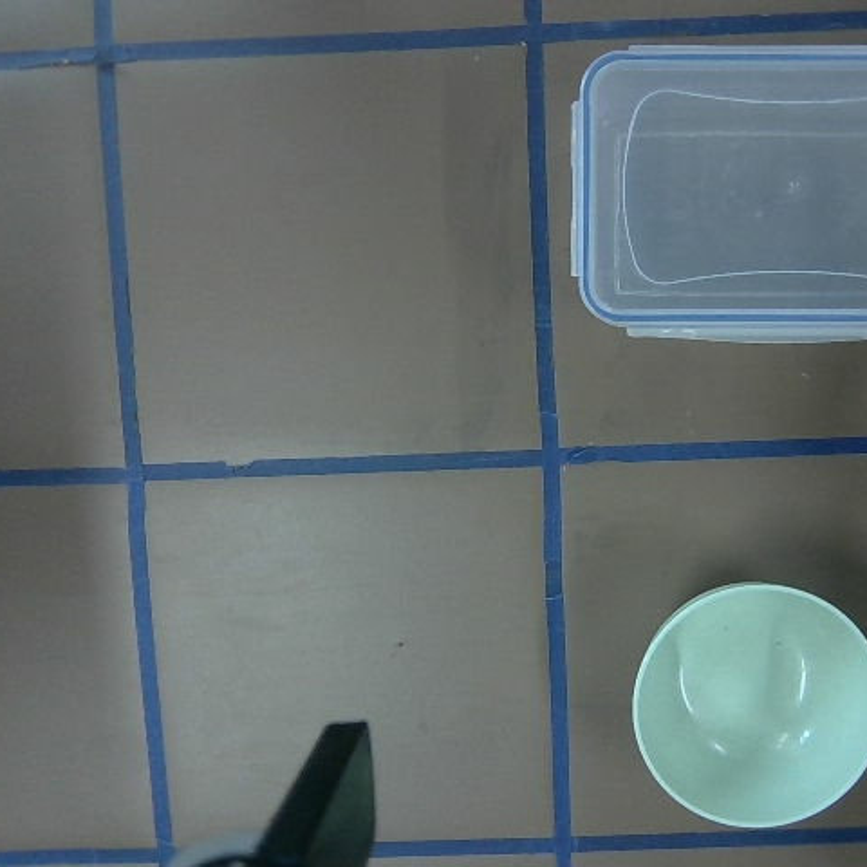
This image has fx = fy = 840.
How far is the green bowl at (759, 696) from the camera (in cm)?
45.1
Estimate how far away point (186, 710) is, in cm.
50.8
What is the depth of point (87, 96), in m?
0.475
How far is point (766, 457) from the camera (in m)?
0.491
